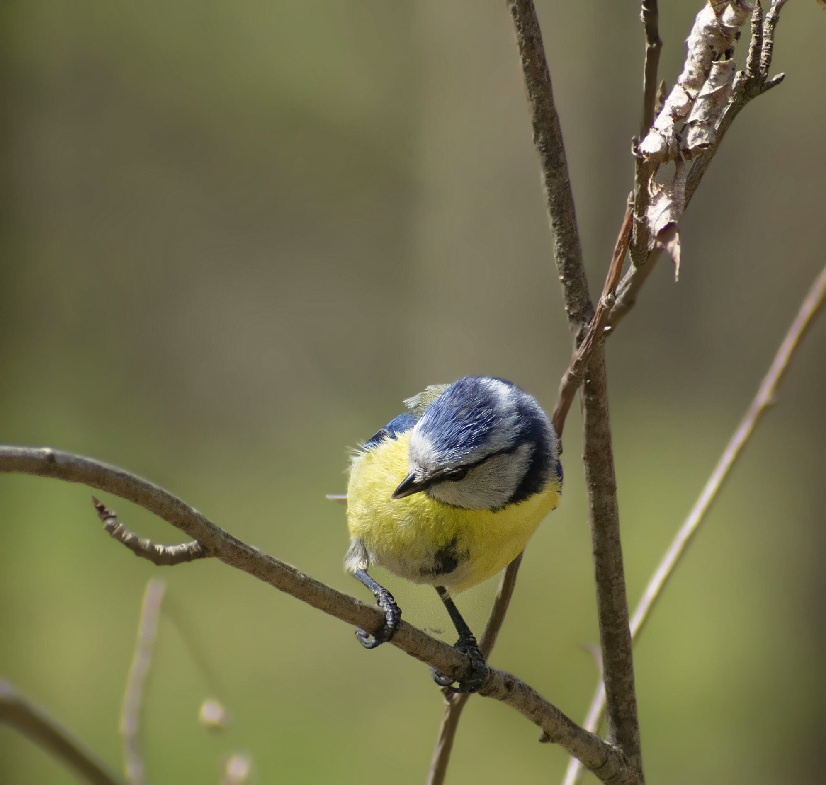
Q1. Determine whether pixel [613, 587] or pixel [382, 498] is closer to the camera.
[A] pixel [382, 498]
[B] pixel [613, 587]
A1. B

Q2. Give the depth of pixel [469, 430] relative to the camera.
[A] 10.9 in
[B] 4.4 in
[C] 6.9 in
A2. A

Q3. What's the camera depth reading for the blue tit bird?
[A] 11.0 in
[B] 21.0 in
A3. A

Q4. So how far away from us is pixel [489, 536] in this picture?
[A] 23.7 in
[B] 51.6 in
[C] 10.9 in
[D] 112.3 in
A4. C

